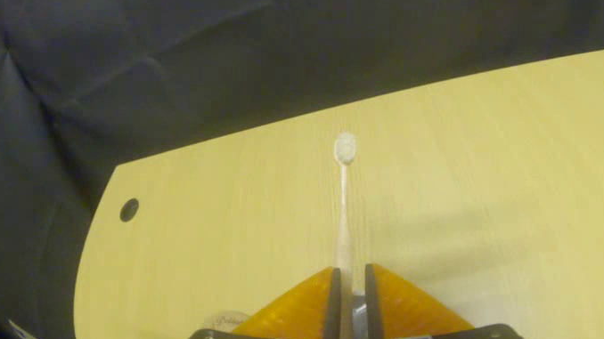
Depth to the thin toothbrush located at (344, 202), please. 313 mm
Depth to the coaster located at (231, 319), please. 270 mm
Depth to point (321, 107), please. 481 mm
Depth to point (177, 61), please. 438 mm
